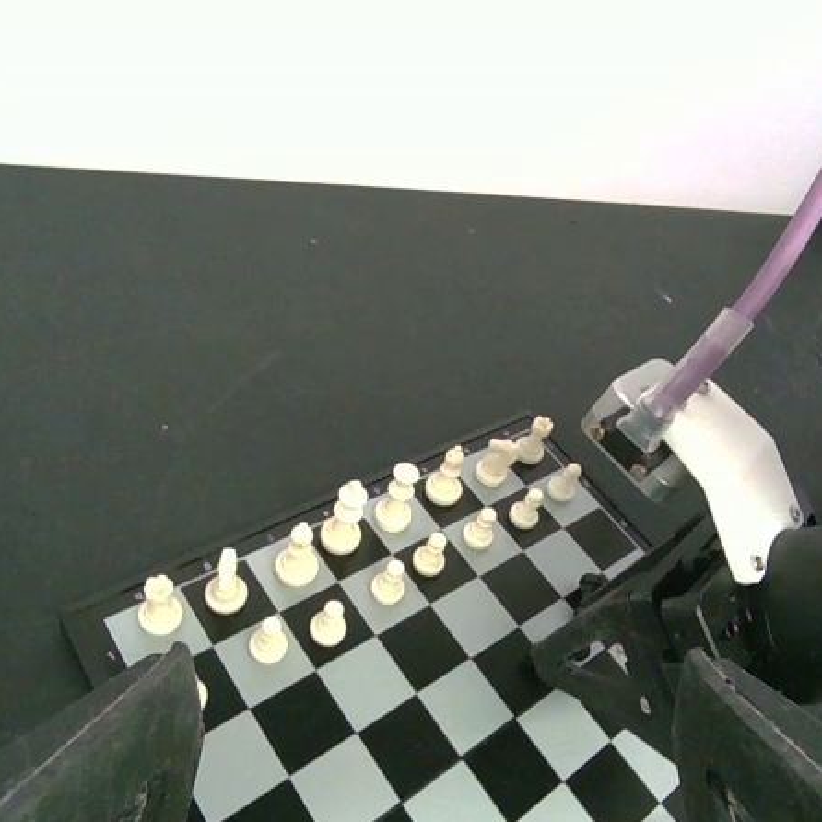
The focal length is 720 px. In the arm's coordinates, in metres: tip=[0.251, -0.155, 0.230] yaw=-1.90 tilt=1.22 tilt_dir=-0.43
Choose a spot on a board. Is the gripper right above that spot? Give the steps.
Board: pixel (402, 754)
Spot straight below the gripper: below the image
Offset right in the image: about 0.042 m
Offset up in the image: about 0.069 m
Image right, in the arm's axes = (cos(yaw), sin(yaw)) = (cos(-1.90), sin(-1.90)) = (-0.323, -0.946)
Image up, in the arm's axes = (-sin(yaw), cos(yaw)) = (0.946, -0.323)
Move = offset right * image right + offset up * image up = 0.042 * (-0.323, -0.946) + 0.069 * (0.946, -0.323) = (0.052, -0.062) m
New position = tip + move = (0.251, -0.155) + (0.052, -0.062) = (0.303, -0.217) m
Distance to move = sqrt(0.052^2 + (-0.062)^2) = 0.081 m
Lined up (within 0.02 m)? 0.081 >= 0.02, so no
